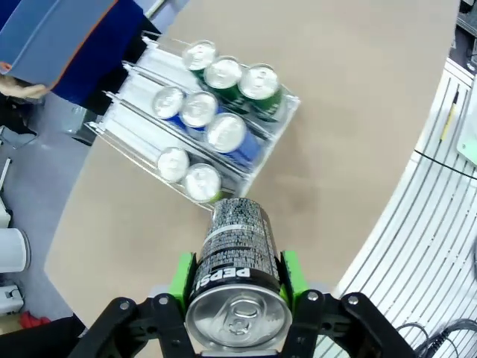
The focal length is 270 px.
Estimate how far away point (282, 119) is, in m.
0.43
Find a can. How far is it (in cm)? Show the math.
Position in the image: (229, 137)
Edges: (225, 154), (243, 122)
Size in pixels = √((243 - 225)² + (154 - 122)²) = 37 px
True size ≈ 4.6 cm
Distance from the camera = focal length · true size / size in pixels = 270 · 4.6 / 37 = 33.6 cm
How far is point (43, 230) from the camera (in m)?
1.74
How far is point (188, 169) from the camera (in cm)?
36.1
